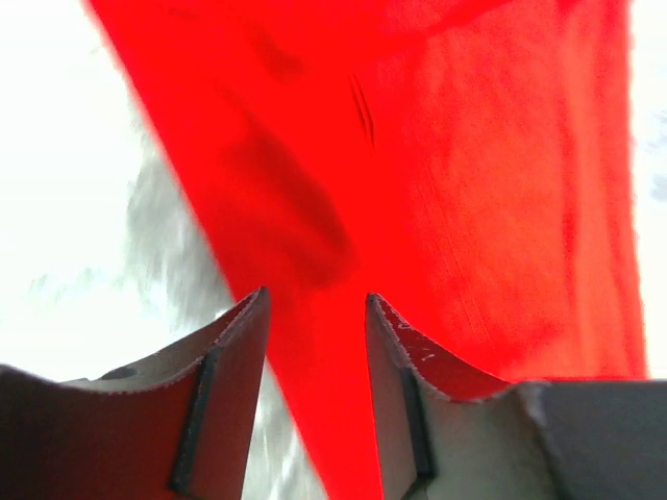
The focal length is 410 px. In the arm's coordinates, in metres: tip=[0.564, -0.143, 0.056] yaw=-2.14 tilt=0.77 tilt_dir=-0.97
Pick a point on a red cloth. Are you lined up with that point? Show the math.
Red cloth: at (424, 153)
Going straight down, the gripper lands at: (290, 278)
Gap right in the picture ≈ 0.064 m
Gap up in the picture ≈ 0.056 m
Picture right, in the arm's axes = (cos(yaw), sin(yaw)) = (cos(-2.14), sin(-2.14)) = (-0.539, -0.842)
Picture up, in the arm's axes = (-sin(yaw), cos(yaw)) = (0.842, -0.539)
Move = gap right × picture right + gap up × picture up = 0.064 × (-0.539, -0.842) + 0.056 × (0.842, -0.539) = (0.013, -0.084) m
Target = tip + move = (0.564, -0.143) + (0.013, -0.084) = (0.577, -0.227) m
Distance to move = √(0.013² + (-0.084)²) = 0.085 m
Lined up (within 0.02 m)? 0.085 ≥ 0.02, so no
